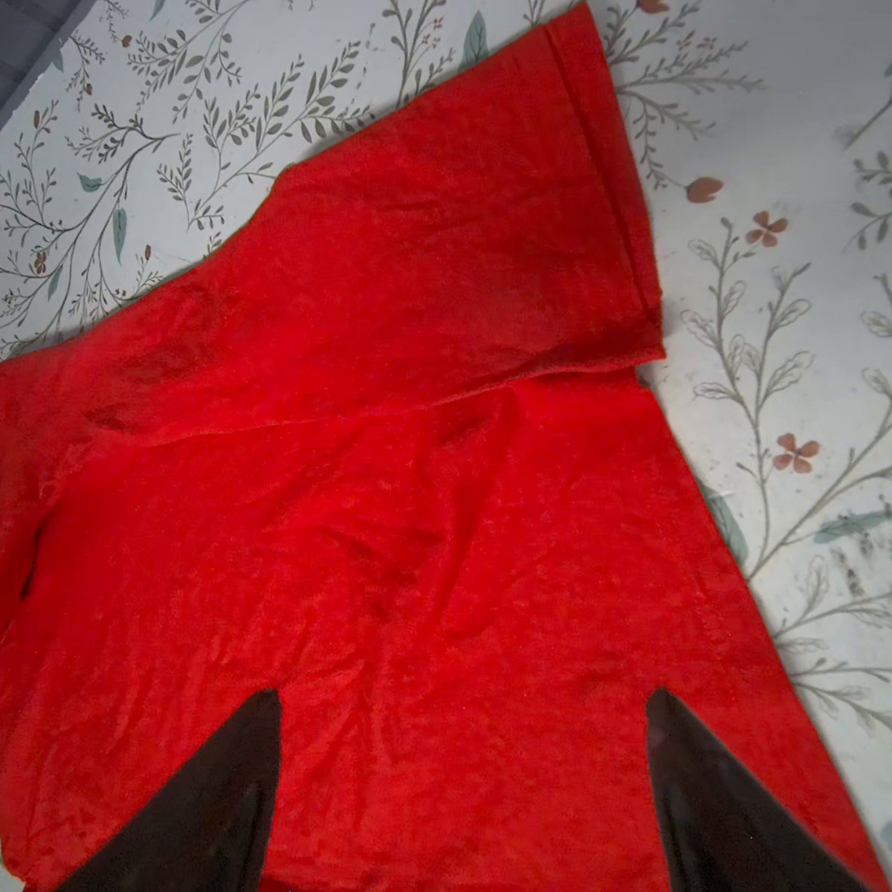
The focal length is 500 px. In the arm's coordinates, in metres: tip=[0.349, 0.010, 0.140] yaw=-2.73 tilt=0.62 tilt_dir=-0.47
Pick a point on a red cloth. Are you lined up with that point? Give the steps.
Red cloth: at (337, 485)
Going straight down, the gripper lands at: (582, 563)
Gap right in the image ~ -0.125 m
Gap up in the image ~ 0.027 m
Image right, in the arm's axes = (cos(yaw), sin(yaw)) = (cos(-2.73), sin(-2.73)) = (-0.916, -0.400)
Image up, in the arm's axes = (-sin(yaw), cos(yaw)) = (0.400, -0.916)
Move = gap right * image right + gap up * image up = -0.125 * (-0.916, -0.400) + 0.027 * (0.400, -0.916) = (0.125, 0.025) m
New position = tip + move = (0.349, 0.010) + (0.125, 0.025) = (0.474, 0.035) m
Length of the move = sqrt(0.125**2 + 0.025**2) = 0.127 m
Lined up (within 0.02 m)? 0.127 >= 0.02, so no
